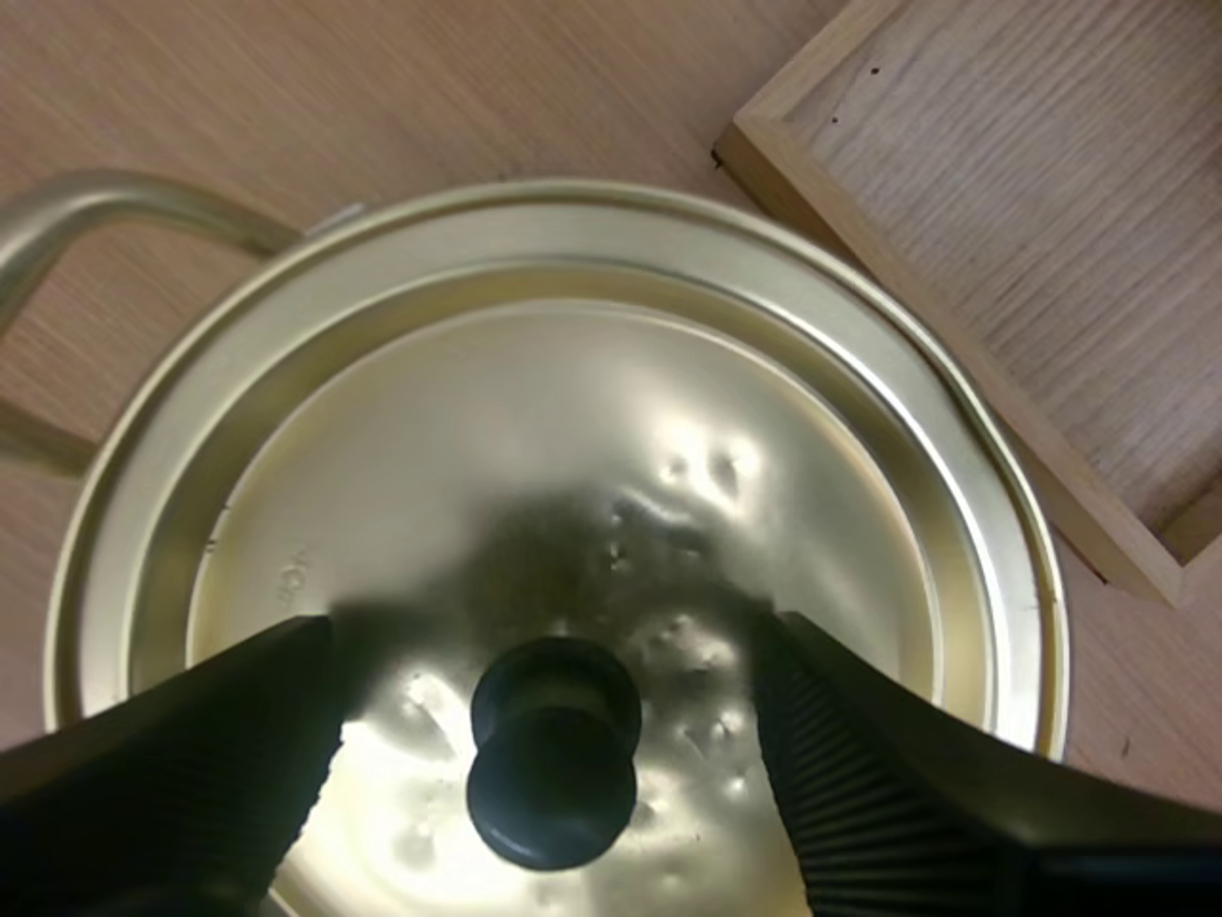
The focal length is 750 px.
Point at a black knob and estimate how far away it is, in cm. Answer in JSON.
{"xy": [558, 705], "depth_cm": 10.2}
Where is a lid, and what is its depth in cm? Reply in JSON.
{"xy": [499, 409], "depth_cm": 12.4}
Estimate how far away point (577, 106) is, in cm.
18.7
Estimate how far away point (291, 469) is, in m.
0.12
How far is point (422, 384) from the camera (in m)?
0.12
